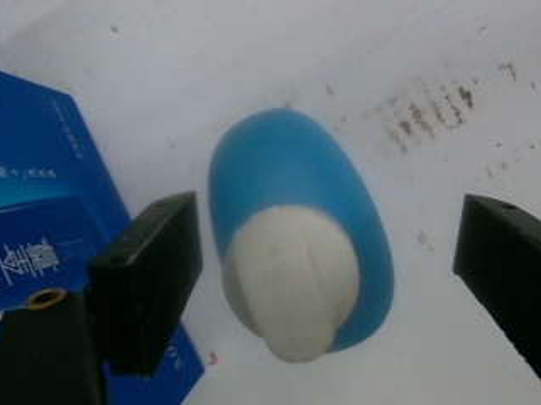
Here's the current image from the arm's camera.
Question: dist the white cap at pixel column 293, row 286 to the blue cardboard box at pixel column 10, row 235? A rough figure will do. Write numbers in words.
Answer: Eighteen centimetres

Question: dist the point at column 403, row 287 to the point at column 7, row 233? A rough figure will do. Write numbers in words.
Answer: Twenty-four centimetres

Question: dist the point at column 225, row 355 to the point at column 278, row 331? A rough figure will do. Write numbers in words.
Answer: Twenty-four centimetres

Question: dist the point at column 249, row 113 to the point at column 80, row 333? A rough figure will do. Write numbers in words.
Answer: Twenty-three centimetres

